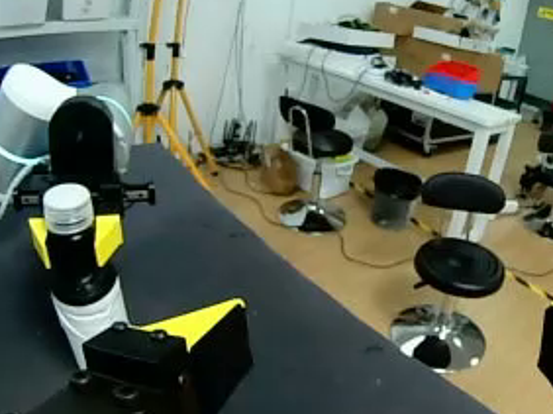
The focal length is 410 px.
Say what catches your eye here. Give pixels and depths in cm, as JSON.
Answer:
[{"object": "bottle", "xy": [77, 295], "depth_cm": 29.3}]

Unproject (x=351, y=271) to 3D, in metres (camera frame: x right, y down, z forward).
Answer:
(0.322, 0.283, 1.772)

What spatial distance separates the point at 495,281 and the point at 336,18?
2.319 meters

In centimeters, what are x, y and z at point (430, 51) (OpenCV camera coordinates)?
(108.3, -113.9, 271.1)

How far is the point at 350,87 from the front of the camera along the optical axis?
2.741 m

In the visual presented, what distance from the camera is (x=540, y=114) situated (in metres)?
4.262

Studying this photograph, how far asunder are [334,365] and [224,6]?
7.835ft

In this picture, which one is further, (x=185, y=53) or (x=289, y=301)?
(x=185, y=53)

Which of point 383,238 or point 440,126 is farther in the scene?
point 440,126

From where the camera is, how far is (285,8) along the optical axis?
254.3cm

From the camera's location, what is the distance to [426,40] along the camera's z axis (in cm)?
274.9

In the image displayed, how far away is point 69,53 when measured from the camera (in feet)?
6.496

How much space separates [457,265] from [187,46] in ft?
6.420

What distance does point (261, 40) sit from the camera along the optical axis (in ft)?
8.478

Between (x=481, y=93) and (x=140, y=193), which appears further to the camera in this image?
(x=481, y=93)

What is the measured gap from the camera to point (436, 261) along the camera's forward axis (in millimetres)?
1257

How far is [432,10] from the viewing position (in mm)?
3129

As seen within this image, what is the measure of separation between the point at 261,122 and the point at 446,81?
1.415 m
